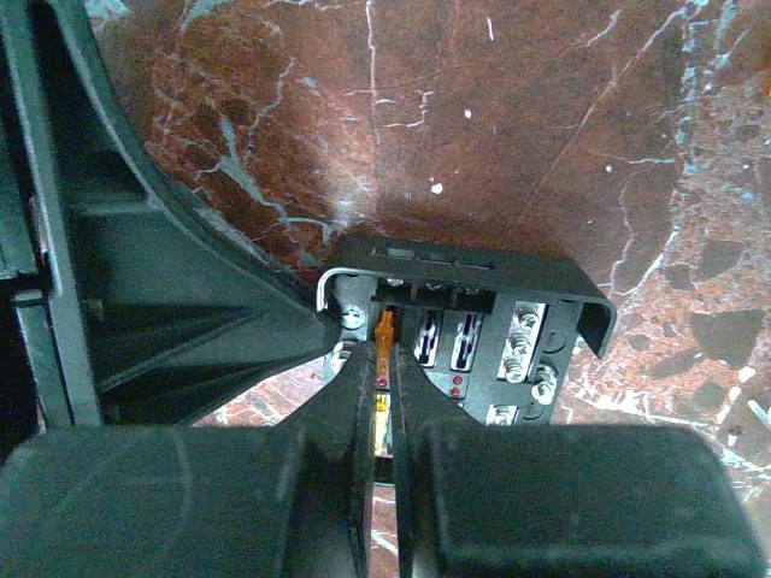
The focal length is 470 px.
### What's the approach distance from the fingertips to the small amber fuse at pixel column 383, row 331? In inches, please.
0.2

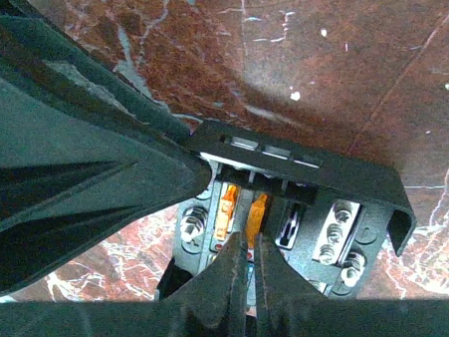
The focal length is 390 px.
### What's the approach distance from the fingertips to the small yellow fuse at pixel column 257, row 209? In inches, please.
0.3

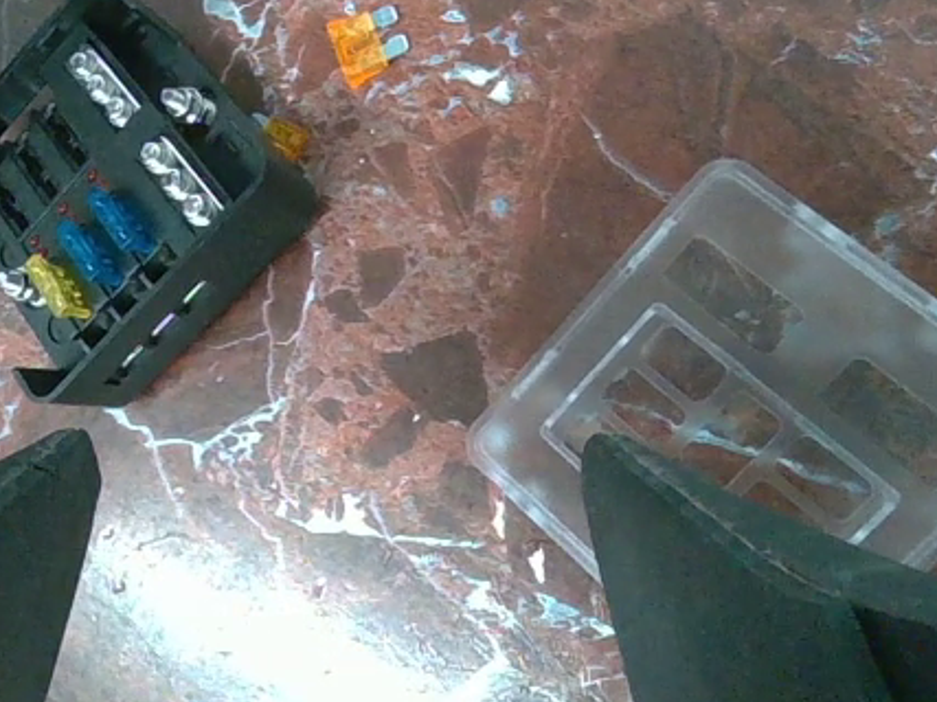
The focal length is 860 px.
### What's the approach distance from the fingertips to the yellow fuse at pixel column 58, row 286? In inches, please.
2.9

